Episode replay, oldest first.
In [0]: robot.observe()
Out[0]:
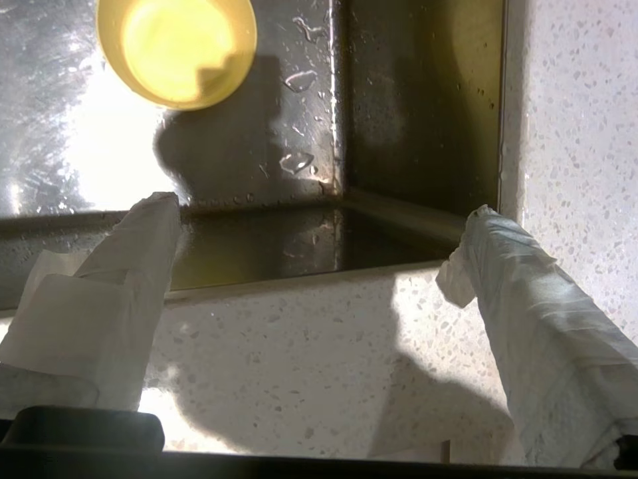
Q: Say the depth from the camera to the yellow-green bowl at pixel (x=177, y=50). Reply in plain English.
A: Somewhere near 357 mm.
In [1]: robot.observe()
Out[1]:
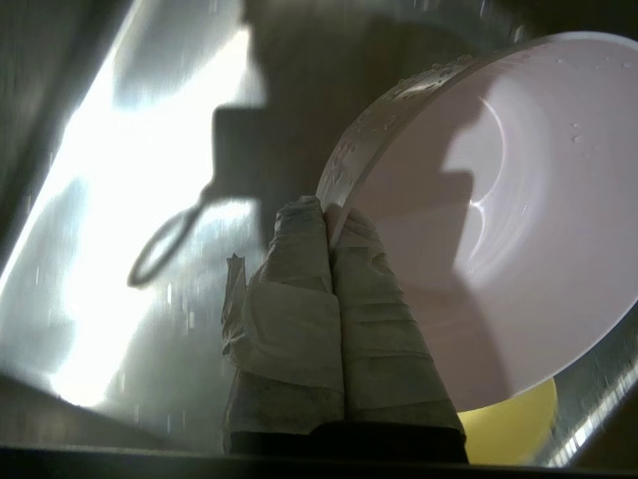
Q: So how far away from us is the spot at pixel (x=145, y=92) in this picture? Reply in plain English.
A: About 252 mm.
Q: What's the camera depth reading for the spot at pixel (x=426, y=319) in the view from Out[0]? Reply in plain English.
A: The camera is 227 mm from the spot at pixel (x=426, y=319) in the view from Out[0].
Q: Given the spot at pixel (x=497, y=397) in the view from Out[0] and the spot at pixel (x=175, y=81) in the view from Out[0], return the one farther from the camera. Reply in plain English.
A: The spot at pixel (x=175, y=81) in the view from Out[0] is further.
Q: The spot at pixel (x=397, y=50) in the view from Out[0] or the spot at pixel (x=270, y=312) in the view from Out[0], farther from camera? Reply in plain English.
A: The farther one is the spot at pixel (x=397, y=50) in the view from Out[0].
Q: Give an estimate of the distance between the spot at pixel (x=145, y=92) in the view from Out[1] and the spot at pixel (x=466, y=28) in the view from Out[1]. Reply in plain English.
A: Around 205 mm.
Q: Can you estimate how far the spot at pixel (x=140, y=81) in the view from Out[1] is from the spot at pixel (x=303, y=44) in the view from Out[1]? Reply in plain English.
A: Best guess: 102 mm.
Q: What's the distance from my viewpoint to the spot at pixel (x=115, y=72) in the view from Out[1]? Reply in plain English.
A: It's roughly 245 mm from the lens.
